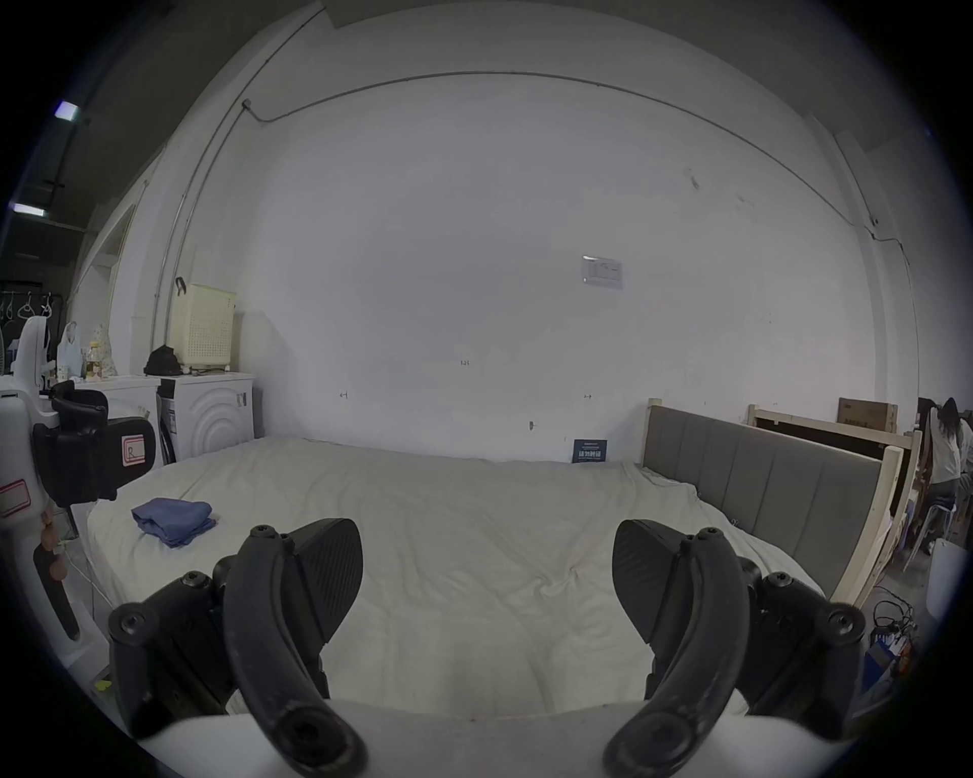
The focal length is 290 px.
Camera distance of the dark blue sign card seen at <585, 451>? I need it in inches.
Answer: 53.5
